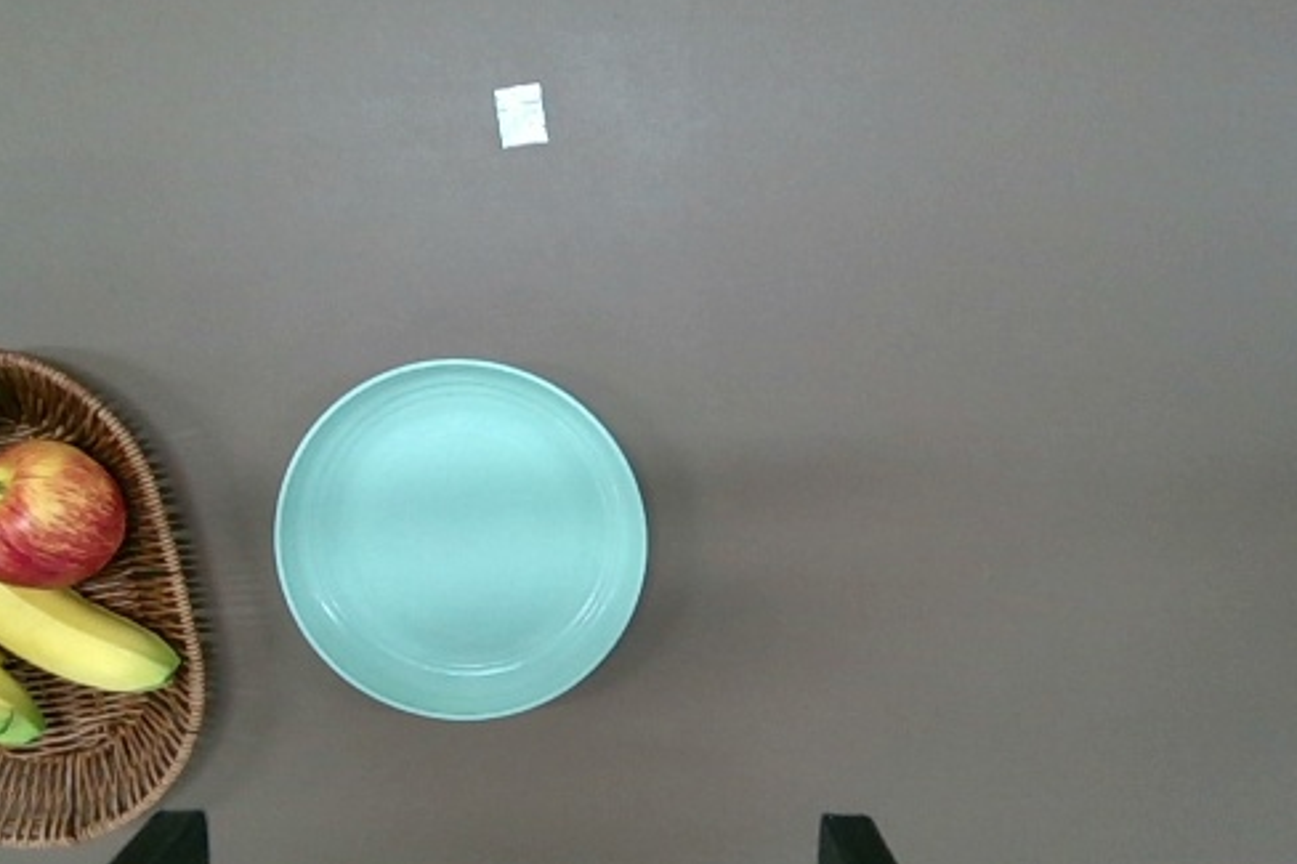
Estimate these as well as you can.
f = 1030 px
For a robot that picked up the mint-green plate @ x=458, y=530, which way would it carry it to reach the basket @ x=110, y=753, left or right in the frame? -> left
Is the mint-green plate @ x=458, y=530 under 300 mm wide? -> yes
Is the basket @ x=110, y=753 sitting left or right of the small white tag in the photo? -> left
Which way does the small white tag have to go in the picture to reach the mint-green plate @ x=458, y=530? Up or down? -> down
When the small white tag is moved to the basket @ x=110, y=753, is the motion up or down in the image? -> down
